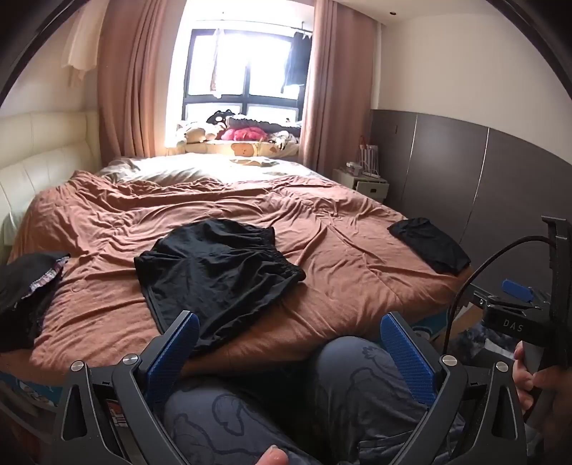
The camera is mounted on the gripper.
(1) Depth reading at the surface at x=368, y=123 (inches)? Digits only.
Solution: 74.5
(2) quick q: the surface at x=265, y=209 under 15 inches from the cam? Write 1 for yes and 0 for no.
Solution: 0
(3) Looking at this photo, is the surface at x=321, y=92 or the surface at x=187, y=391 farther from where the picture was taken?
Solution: surface at x=321, y=92
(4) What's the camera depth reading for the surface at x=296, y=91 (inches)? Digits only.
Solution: 90.5
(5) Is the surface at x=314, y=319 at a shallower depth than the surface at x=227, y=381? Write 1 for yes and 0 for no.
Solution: 0
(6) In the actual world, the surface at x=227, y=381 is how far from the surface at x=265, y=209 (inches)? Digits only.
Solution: 25.6
